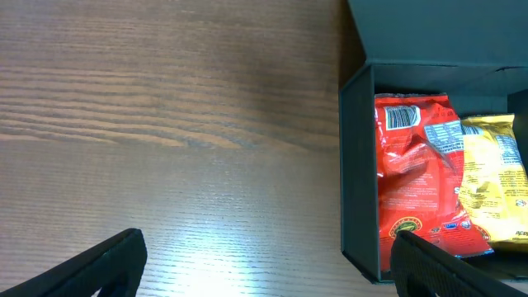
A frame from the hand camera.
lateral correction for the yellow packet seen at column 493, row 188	Right
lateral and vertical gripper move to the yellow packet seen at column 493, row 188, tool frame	218 mm to the right, 72 mm down
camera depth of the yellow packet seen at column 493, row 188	253 mm
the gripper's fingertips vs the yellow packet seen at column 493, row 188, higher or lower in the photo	Lower
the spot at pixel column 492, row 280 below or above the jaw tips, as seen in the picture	Below
